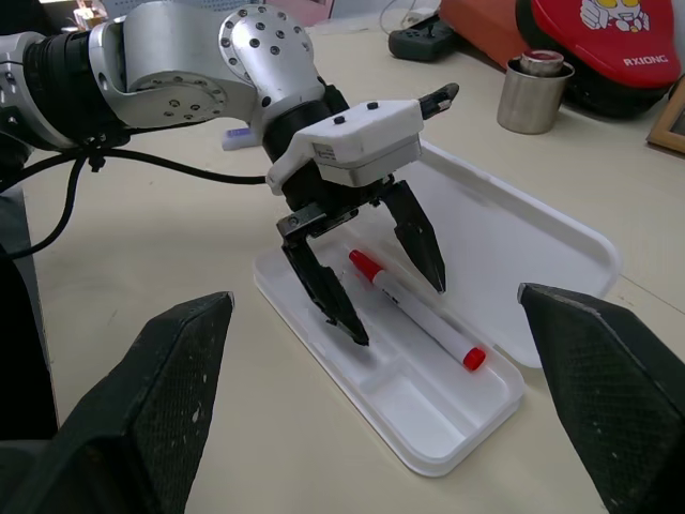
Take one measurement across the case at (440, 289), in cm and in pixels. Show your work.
True span ≈ 16.3 cm
Edge pixels: (335, 381), (541, 204)
Span in pixels = √((541 − 335)² + (381 − 204)²) = 272 px
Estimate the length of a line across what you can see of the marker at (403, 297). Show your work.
True span ≈ 12.6 cm
Edge pixels: (351, 252), (480, 364)
Span in pixels = √((480 − 351)² + (364 − 252)²) = 171 px
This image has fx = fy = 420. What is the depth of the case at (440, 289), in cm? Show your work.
Distance from the camera = focal length × true span ÷ span in pixels = 420 × 16.3 ÷ 272 = 25.2 cm
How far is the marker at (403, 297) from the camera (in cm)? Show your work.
Distance from the camera = focal length × true span ÷ span in pixels = 420 × 12.6 ÷ 171 = 30.9 cm
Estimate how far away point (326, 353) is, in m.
0.278
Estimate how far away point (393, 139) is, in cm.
19.5
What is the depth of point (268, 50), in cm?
24.0
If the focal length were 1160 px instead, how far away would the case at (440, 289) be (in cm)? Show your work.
Distance from the camera = focal length × true span ÷ span in pixels = 1160 × 16.3 ÷ 272 = 69.5 cm
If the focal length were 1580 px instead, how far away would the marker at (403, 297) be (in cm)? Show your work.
Distance from the camera = focal length × true span ÷ span in pixels = 1580 × 12.6 ÷ 171 = 116.4 cm
